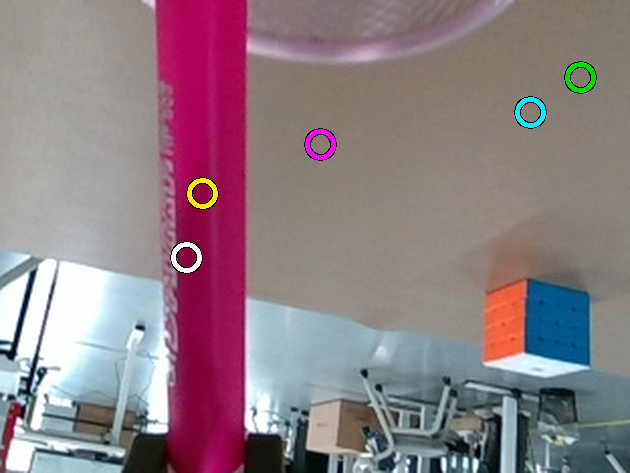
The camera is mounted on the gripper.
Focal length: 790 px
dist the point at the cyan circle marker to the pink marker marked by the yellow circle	27.5 cm
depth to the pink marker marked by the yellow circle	12.5 cm
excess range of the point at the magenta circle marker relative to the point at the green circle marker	8.5 cm
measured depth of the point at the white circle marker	12.9 cm
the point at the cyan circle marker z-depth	36.9 cm
